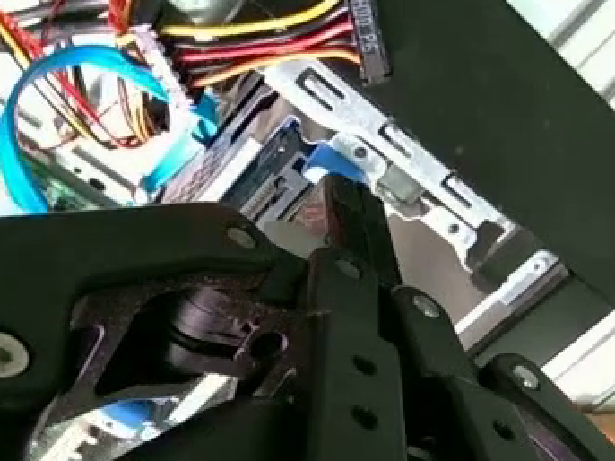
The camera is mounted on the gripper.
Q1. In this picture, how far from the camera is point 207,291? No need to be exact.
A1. Maybe 11cm.

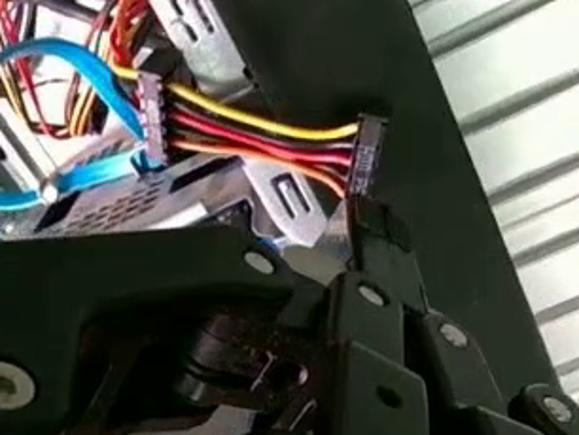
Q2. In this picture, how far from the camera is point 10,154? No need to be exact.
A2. Maybe 35cm.

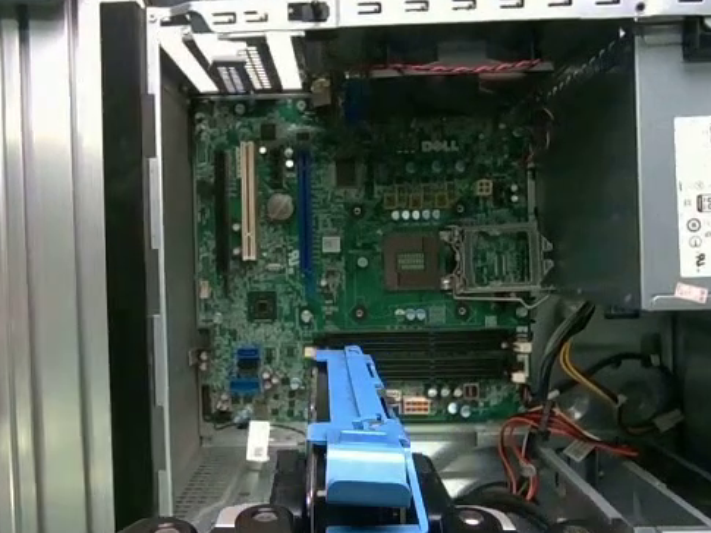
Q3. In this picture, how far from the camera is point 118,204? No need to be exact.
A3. Maybe 27cm.

